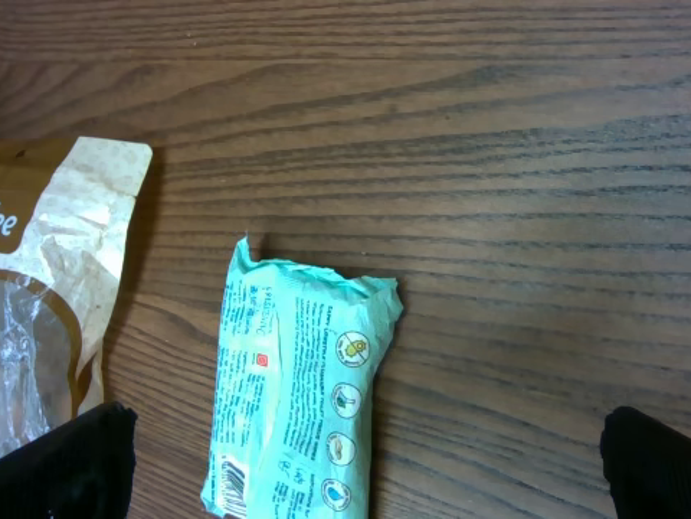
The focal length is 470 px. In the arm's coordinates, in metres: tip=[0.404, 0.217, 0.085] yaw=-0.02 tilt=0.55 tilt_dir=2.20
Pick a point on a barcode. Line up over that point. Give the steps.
Barcode: pixel (232, 476)
Spot straight below the gripper: (463, 349)
Offset right in the image ~ -0.092 m
Offset up in the image ~ -0.055 m
Image right, in the arm's axes = (cos(yaw), sin(yaw)) = (cos(-0.02), sin(-0.02)) = (1.000, -0.020)
Image up, in the arm's axes = (-sin(yaw), cos(yaw)) = (0.020, 1.000)
Move = offset right * image right + offset up * image up = -0.092 * (1.000, -0.020) + (-0.055) * (0.020, 1.000) = (-0.093, -0.053) m
New position = tip + move = (0.404, 0.217) + (-0.093, -0.053) = (0.311, 0.164) m
Distance to move = sqrt((-0.093)**2 + (-0.053)**2) = 0.107 m
Already lined up (within 0.02 m)? 0.107 >= 0.02, so no
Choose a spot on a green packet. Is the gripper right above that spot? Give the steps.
Green packet: pixel (305, 329)
Spot straight below the gripper: (463, 349)
Offset right in the image ~ -0.054 m
Offset up in the image ~ 0.009 m
Image right, in the arm's axes = (cos(yaw), sin(yaw)) = (cos(-0.02), sin(-0.02)) = (1.000, -0.020)
Image up, in the arm's axes = (-sin(yaw), cos(yaw)) = (0.020, 1.000)
Move = offset right * image right + offset up * image up = -0.054 * (1.000, -0.020) + 0.009 * (0.020, 1.000) = (-0.054, 0.010) m
New position = tip + move = (0.404, 0.217) + (-0.054, 0.010) = (0.350, 0.227) m
Distance to move = sqrt((-0.054)**2 + 0.010**2) = 0.055 m
Lined up (within 0.02 m)? 0.055 >= 0.02, so no
